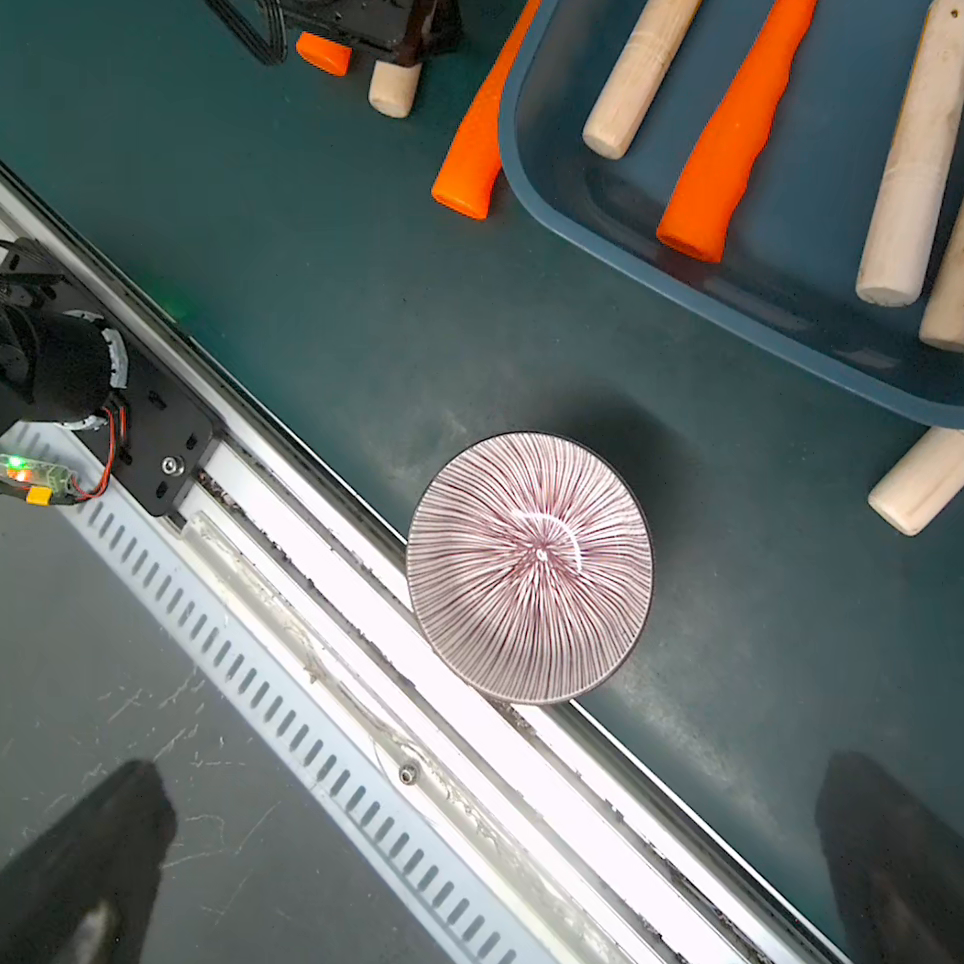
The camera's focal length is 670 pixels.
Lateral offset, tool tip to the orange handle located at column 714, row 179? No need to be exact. Something like 11 centimeters right.
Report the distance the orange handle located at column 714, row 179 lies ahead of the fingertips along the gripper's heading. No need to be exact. About 26 centimeters.
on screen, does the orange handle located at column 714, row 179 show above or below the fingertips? In the image, the orange handle located at column 714, row 179 is above the fingertips.
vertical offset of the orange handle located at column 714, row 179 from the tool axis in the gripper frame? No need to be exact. Go 4 centimeters up.
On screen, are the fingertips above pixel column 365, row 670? No.
